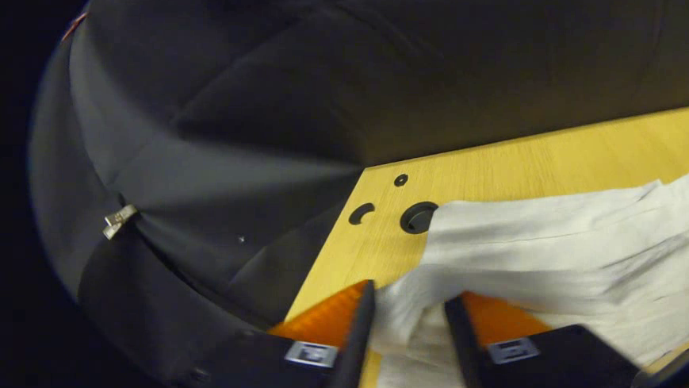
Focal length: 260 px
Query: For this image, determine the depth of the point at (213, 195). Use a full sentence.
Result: From the lens, the point at (213, 195) is about 0.475 metres away.
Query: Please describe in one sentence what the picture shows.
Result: A gripper with black and orange fingers is at a piece of white fabric lying on a light wooden surface, with dark grey material behind and to the left.
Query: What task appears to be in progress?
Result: Handling a white cloth
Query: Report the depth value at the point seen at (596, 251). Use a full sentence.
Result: In camera coordinates, the point seen at (596, 251) has a depth of 0.130 metres.
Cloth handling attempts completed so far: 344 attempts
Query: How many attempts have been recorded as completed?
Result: 344 attempts
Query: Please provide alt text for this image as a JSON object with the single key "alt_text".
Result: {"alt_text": "A black and orange gripper at a white cloth on a light wooden surface, beside dark grey material"}
